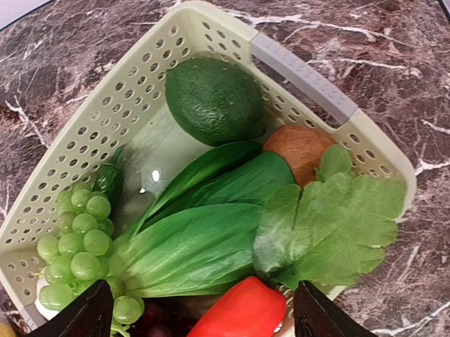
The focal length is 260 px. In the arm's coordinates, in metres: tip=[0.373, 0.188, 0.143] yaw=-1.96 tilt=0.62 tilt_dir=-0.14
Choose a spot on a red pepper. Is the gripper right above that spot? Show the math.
Red pepper: pixel (244, 317)
Going straight down, the gripper lands at: (220, 263)
Offset right in the image ≈ 0.017 m
Offset up in the image ≈ -0.030 m
Image right, in the arm's axes = (cos(yaw), sin(yaw)) = (cos(-1.96), sin(-1.96)) = (-0.379, -0.925)
Image up, in the arm's axes = (-sin(yaw), cos(yaw)) = (0.925, -0.379)
Move = offset right × image right + offset up × image up = 0.017 × (-0.379, -0.925) + (-0.030) × (0.925, -0.379) = (-0.034, -0.004) m
Target = tip + move = (0.373, 0.188) + (-0.034, -0.004) = (0.339, 0.184) m
Length of the move = √((-0.034)² + (-0.004)²) = 0.034 m
Lined up (within 0.02 m)? 0.034 ≥ 0.02, so no
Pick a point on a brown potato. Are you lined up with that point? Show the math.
Brown potato: pixel (302, 146)
Going straight down, the gripper lands at: (220, 263)
Offset right in the image ≈ 0.054 m
Offset up in the image ≈ 0.073 m
Image right, in the arm's axes = (cos(yaw), sin(yaw)) = (cos(-1.96), sin(-1.96)) = (-0.379, -0.925)
Image up, in the arm's axes = (-sin(yaw), cos(yaw)) = (0.925, -0.379)
Move = offset right × image right + offset up × image up = 0.054 × (-0.379, -0.925) + 0.073 × (0.925, -0.379) = (0.047, -0.078) m
Target = tip + move = (0.373, 0.188) + (0.047, -0.078) = (0.420, 0.110) m
Length of the move = √(0.047² + (-0.078)²) = 0.091 m
Lined up (within 0.02 m)? 0.091 ≥ 0.02, so no
